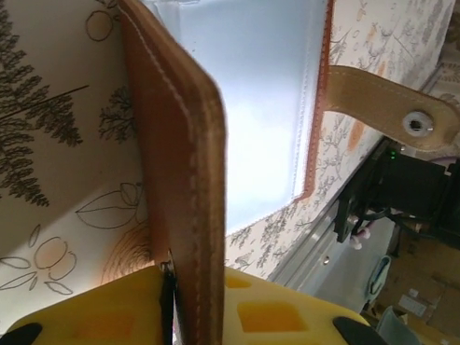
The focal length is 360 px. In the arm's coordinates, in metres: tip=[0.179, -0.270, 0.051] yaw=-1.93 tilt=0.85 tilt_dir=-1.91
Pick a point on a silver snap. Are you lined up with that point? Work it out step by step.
Silver snap: pixel (412, 124)
Where the gripper would land, going straight down: (95, 222)
Offset right in the image ≈ 0.115 m
Offset up in the image ≈ 0.014 m
Image right, in the arm's axes = (cos(yaw), sin(yaw)) = (cos(-1.93), sin(-1.93)) = (-0.352, -0.936)
Image up, in the arm's axes = (-sin(yaw), cos(yaw)) = (0.936, -0.352)
Move = offset right × image right + offset up × image up = 0.115 × (-0.352, -0.936) + 0.014 × (0.936, -0.352) = (-0.027, -0.113) m
New position = tip + move = (0.179, -0.270) + (-0.027, -0.113) = (0.152, -0.383) m
Distance to move = √((-0.027)² + (-0.113)²) = 0.116 m
Lined up (within 0.02 m)? 0.116 ≥ 0.02, so no
